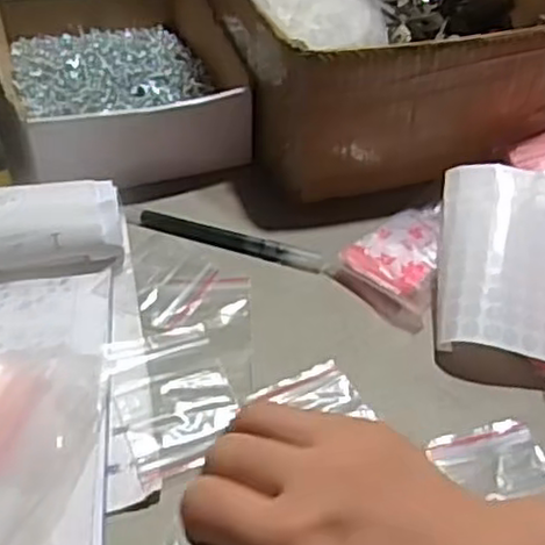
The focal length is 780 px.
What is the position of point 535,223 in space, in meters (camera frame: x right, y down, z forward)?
(0.165, -0.030, 0.481)

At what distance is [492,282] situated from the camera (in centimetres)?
46.3

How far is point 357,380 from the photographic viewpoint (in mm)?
464

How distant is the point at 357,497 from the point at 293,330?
0.210m

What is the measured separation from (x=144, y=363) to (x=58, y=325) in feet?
0.184

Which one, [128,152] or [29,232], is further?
[128,152]

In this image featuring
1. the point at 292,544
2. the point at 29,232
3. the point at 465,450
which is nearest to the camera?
the point at 292,544

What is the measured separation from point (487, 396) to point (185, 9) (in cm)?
46.5

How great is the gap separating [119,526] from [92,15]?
50.9cm

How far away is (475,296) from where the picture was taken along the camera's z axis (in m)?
0.459

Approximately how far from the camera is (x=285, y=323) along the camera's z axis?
49.3 centimetres

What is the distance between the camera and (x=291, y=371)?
46.8 centimetres

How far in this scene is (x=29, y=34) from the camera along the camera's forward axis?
717 millimetres

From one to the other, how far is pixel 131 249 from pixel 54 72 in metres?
0.236

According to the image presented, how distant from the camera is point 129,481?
0.405 meters

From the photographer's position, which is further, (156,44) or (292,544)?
(156,44)

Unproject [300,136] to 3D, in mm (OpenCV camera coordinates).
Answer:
(19, -94, 537)

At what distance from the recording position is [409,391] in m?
0.455

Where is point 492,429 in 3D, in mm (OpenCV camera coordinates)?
(119, 85, 426)

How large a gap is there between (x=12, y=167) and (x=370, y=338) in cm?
26.9

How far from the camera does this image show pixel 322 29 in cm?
54.6

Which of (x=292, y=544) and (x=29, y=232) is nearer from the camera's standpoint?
(x=292, y=544)

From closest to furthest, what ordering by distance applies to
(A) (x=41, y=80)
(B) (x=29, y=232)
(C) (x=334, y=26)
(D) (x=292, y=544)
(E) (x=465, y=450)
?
1. (D) (x=292, y=544)
2. (E) (x=465, y=450)
3. (B) (x=29, y=232)
4. (C) (x=334, y=26)
5. (A) (x=41, y=80)
